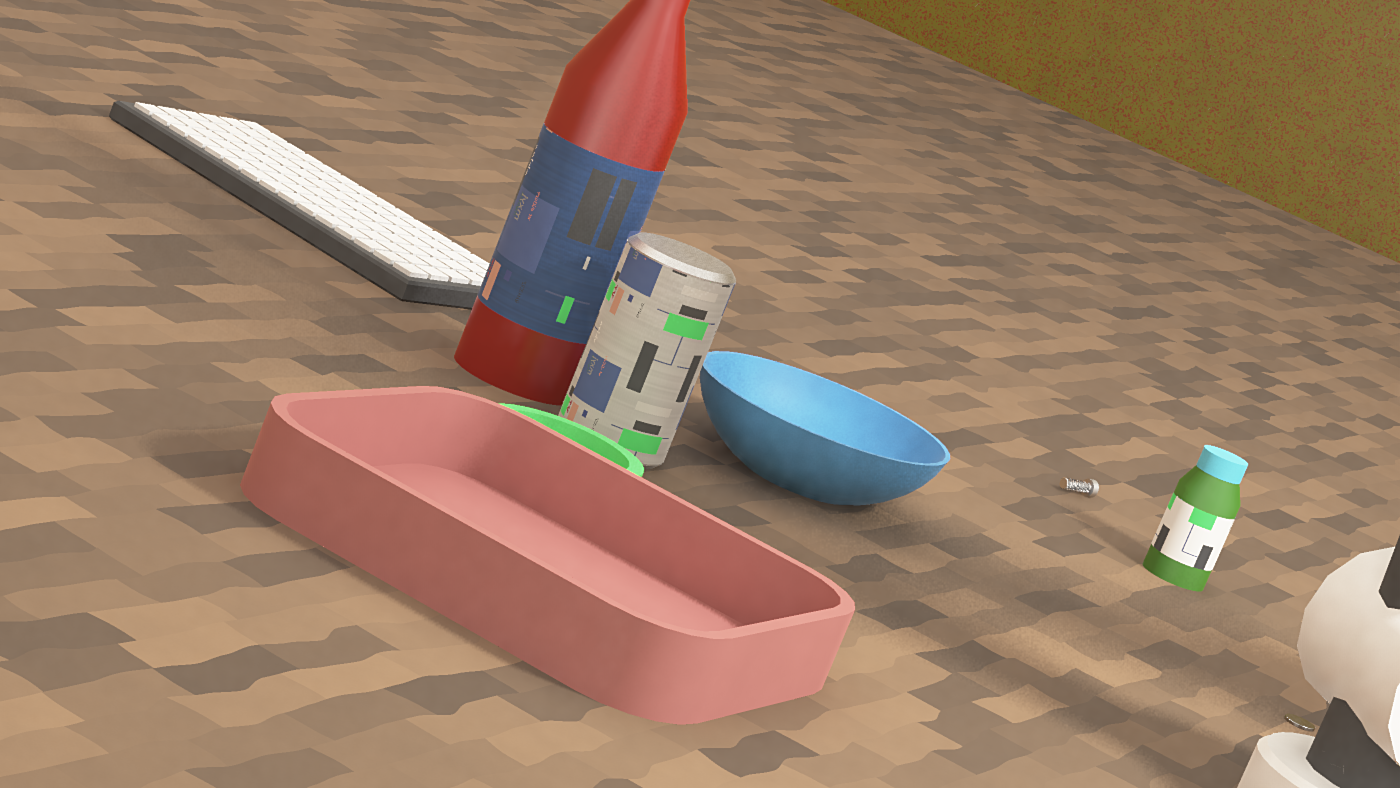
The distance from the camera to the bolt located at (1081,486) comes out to 2.40 m.
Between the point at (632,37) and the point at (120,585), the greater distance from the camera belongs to the point at (632,37).
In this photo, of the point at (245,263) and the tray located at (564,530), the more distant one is the point at (245,263).
